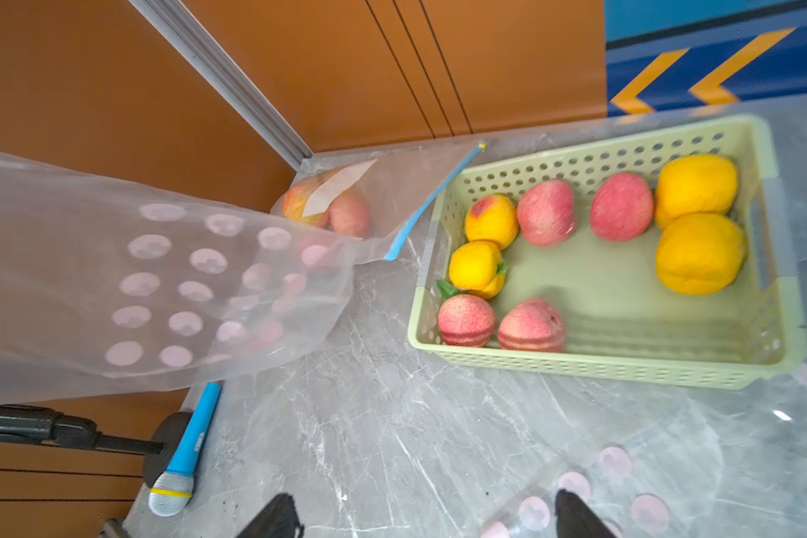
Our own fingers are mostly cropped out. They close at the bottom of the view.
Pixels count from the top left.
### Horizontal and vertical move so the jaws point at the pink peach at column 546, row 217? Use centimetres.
Right 12.5 cm, up 0.3 cm

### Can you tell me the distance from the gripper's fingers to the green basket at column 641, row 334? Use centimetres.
Approx. 32.4 cm

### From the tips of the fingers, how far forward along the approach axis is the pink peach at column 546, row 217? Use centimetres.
Approx. 31.2 cm

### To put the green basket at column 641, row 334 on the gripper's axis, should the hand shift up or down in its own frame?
Down

